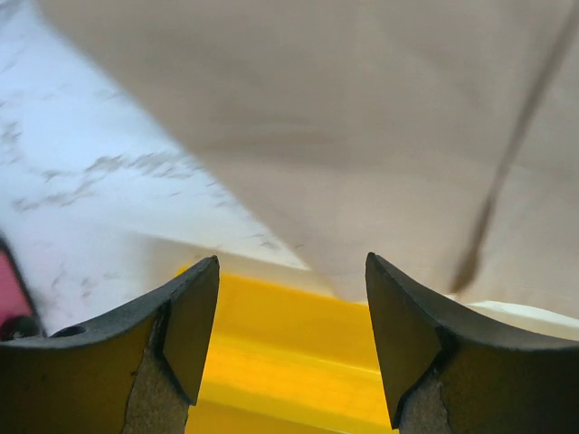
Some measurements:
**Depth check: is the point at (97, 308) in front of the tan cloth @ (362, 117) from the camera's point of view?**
no

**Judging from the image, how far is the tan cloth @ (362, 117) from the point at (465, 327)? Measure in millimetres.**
133

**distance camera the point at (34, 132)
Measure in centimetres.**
22.5

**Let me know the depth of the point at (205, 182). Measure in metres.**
0.228

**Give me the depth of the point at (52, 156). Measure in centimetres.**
23.5

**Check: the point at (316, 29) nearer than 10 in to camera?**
yes

